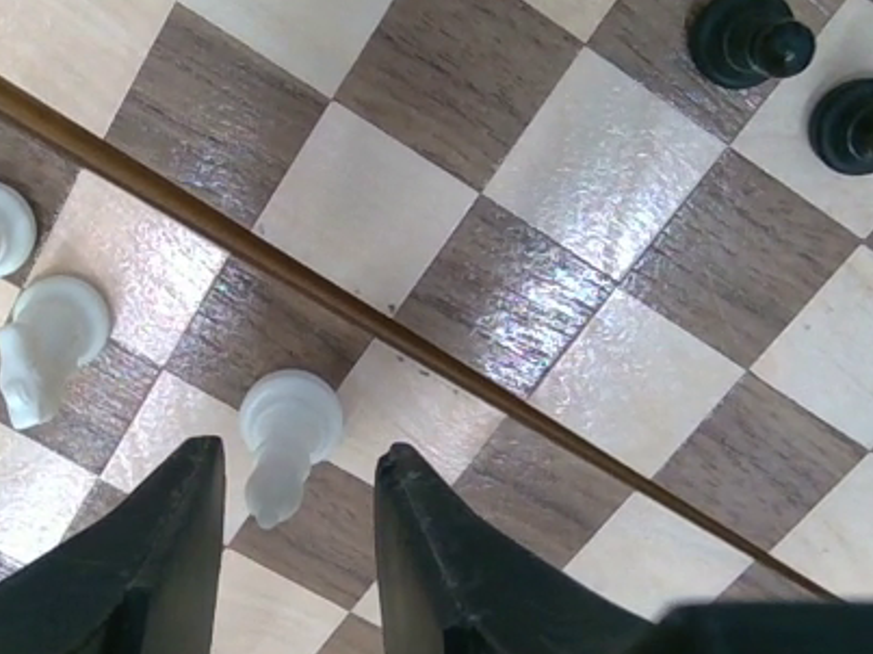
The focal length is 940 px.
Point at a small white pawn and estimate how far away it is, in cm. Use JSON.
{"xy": [293, 408], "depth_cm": 17.5}
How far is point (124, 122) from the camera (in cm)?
16.4
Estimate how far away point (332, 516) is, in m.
0.193
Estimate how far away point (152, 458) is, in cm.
19.1
